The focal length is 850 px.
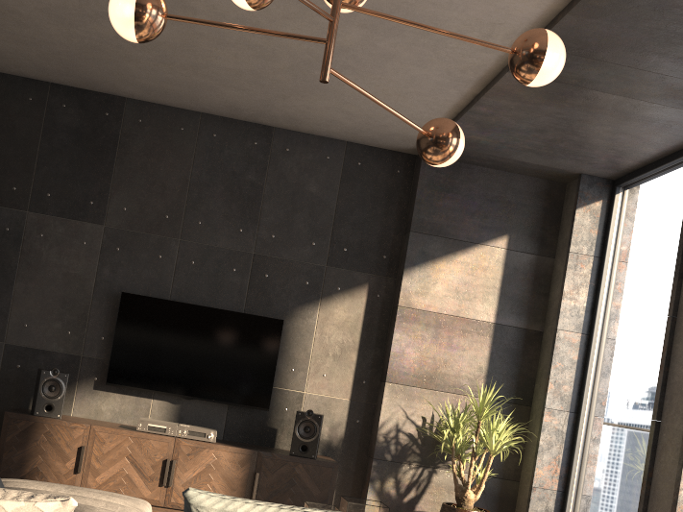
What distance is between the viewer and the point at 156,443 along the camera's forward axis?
5889mm

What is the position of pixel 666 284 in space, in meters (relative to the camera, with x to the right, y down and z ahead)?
(2.11, 0.20, 5.67)

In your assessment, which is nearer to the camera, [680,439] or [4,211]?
[680,439]

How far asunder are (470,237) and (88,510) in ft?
13.4

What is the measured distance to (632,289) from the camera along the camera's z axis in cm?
610

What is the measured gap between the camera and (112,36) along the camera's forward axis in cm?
552

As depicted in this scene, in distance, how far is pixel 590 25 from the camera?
4323mm

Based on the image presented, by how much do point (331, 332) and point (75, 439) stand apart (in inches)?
84.1

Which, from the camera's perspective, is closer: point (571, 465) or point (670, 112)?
point (670, 112)

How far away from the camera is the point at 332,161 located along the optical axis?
6.91 metres

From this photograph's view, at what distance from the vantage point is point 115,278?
21.4 ft

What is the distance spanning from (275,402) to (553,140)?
281 centimetres

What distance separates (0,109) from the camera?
21.5ft

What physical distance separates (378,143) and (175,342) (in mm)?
2236

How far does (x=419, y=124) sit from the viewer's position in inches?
247

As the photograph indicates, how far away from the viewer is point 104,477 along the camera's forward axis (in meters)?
5.80

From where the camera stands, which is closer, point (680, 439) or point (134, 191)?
point (680, 439)

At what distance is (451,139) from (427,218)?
3391 mm

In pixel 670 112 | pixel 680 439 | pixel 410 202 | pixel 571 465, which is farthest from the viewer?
pixel 410 202

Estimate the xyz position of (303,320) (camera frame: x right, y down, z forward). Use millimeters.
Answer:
(-304, 509, 6704)

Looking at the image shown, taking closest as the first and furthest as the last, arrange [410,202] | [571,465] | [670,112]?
[670,112]
[571,465]
[410,202]

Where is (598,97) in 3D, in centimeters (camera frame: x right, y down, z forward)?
(149, -91, 517)

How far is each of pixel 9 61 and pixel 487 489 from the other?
4.84 metres
